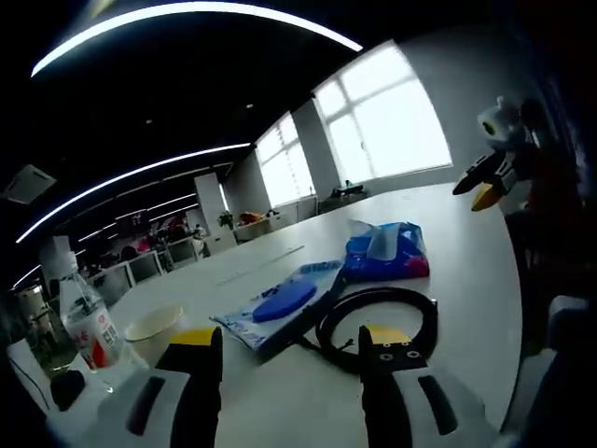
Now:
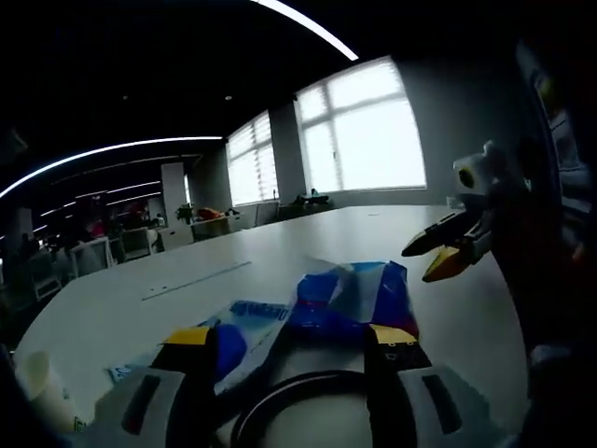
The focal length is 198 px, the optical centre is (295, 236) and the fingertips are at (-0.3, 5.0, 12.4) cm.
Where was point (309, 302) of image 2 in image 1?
[355, 255]
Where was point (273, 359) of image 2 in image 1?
[335, 291]
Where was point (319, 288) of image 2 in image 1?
[360, 245]
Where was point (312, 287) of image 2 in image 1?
[355, 244]
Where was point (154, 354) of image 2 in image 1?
[250, 305]
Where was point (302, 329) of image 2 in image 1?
[352, 270]
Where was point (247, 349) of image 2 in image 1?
[316, 289]
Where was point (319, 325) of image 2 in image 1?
[362, 266]
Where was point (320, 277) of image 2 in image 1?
[360, 238]
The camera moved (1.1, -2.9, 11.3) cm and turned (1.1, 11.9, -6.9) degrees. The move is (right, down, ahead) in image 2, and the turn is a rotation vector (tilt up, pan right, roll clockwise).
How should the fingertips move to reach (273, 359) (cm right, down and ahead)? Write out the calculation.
In image 1: (335, 291)
Lens distortion: too large to triangulate
Depth by eye ≈ 15.9 cm
Right of the camera ≈ -2.1 cm
Down from the camera ≈ 11.6 cm
From the fingertips = (right, down, depth) − fingertips = (-2.1, 11.6, 15.9) − (-0.3, 5.0, 12.4) = (-1.8, 6.6, 3.5) cm
Between the fingers? no
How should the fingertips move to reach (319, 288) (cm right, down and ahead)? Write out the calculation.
In image 1: (360, 245)
Lens distortion: small
With the camera's turn undone = (360, 245) rotated by (-1.1, -11.9, 6.9) degrees = (315, 253)
Parallax in y = 253 − 288 = -35 px
Pixels from centre = 253 − 236 = 17 px
Depth = (focal length × move down − pixels from centre × move ahead) ÷ parallax = (198 × (-2.9) − 17 × 11.3) ÷ (-35) = (-574.2 − 192.1) ÷ (-35) = -766.3 ÷ (-35) = 21.9 cm
Right of the camera ≈ 2.7 cm
Down from the camera ≈ 6.0 cm
From the fingertips = (right, down, depth) − fingertips = (2.7, 6.0, 21.9) − (-0.3, 5.0, 12.4) = (3.0, 1.0, 9.5) cm
Between the fingers? no
